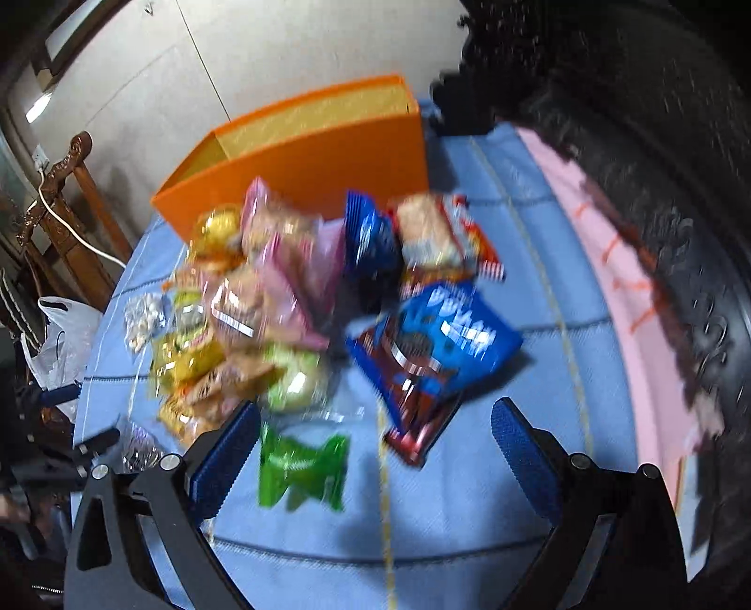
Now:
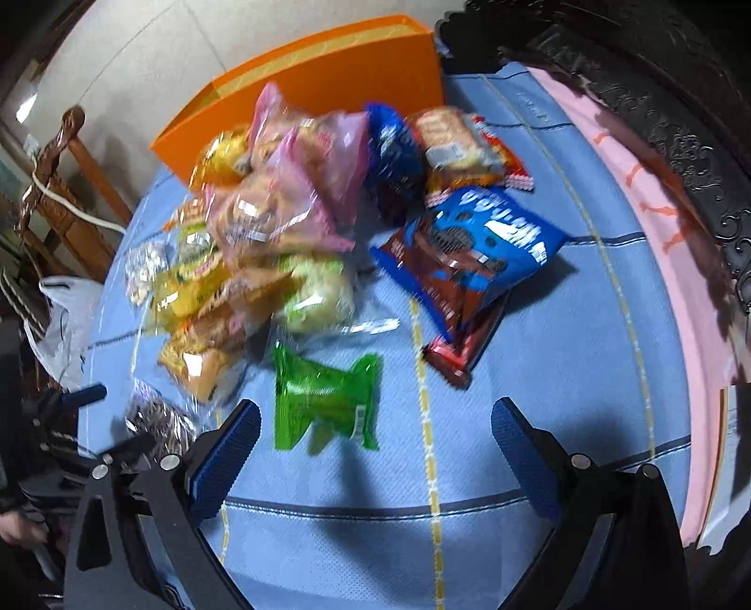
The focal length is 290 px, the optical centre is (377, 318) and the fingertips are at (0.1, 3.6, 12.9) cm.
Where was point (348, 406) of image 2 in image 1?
[319, 477]
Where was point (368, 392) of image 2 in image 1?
[336, 467]
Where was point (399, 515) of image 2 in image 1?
[360, 564]
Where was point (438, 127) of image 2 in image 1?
[416, 218]
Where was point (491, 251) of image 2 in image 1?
[446, 358]
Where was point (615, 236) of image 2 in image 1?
[580, 321]
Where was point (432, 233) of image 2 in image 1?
[398, 336]
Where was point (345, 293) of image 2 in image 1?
[320, 385]
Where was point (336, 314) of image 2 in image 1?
[312, 402]
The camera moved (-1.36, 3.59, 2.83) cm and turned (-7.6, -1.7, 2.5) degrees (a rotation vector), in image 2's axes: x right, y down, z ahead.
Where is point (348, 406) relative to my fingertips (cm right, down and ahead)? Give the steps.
In image 1: (319, 477)
Lens distortion: too large to triangulate
Depth by eye ≈ 15.6 cm
Right of the camera ≈ -1.6 cm
Down from the camera ≈ 4.9 cm
Offset = (right, down, depth) − fingertips = (-1.6, 4.9, 15.6) − (0.1, 3.6, 12.9) = (-1.7, 1.3, 2.7) cm
Would the fingertips close on that exact spot? no
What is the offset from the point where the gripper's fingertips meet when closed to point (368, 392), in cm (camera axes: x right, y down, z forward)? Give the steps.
In image 1: (336, 467)
Lens distortion: too large to triangulate
Depth by eye ≈ 16.7 cm
Right of the camera ≈ -0.6 cm
Down from the camera ≈ 4.4 cm
Offset = (right, down, depth) − fingertips = (-0.6, 4.4, 16.7) − (0.1, 3.6, 12.9) = (-0.7, 0.8, 3.8) cm
Would the fingertips close on that exact spot? no
